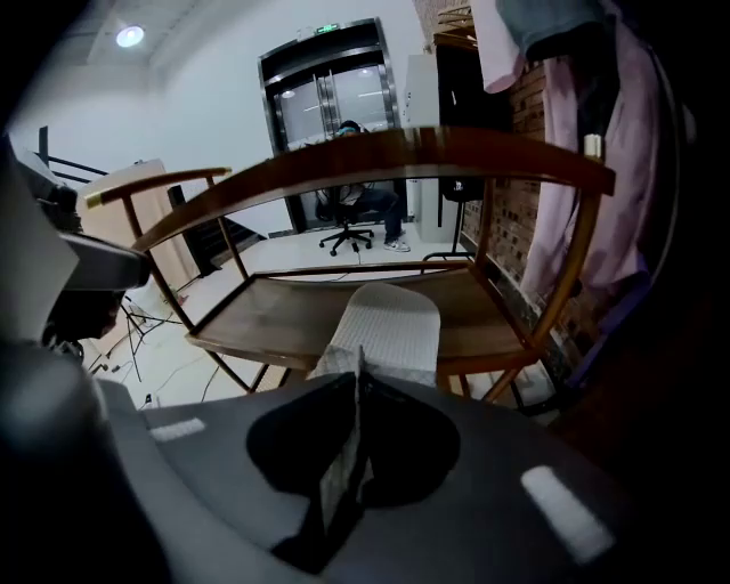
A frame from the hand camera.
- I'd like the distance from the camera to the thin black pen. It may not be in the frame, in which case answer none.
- none
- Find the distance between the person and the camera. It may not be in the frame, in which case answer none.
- 153 centimeters
